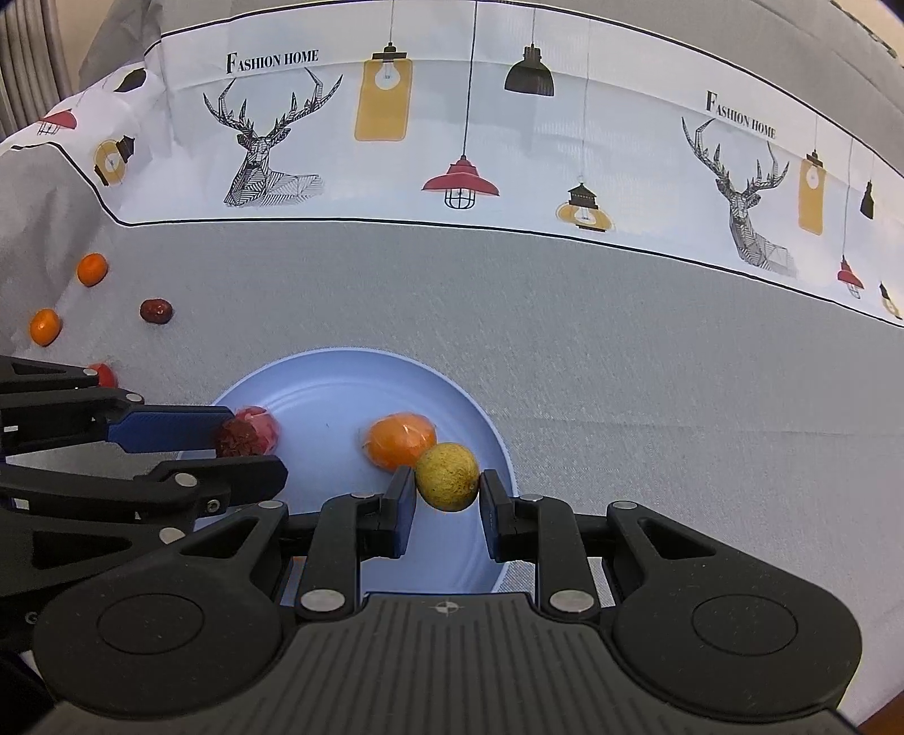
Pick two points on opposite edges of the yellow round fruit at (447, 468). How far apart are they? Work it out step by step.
Physical size: about 2.5 cm
Edge pixels: (447, 442), (447, 512)
Size in pixels = 512 - 442 = 70 px
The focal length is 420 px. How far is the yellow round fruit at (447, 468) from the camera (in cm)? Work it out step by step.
Depth = focal length * physical size / size in pixels = 420 * 2.5 / 70 = 15.0 cm
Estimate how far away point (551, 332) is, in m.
0.33
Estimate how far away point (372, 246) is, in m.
0.38
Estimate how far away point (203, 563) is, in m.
0.06
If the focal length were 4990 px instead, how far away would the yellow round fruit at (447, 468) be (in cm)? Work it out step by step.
Depth = focal length * physical size / size in pixels = 4990 * 2.5 / 70 = 178.2 cm
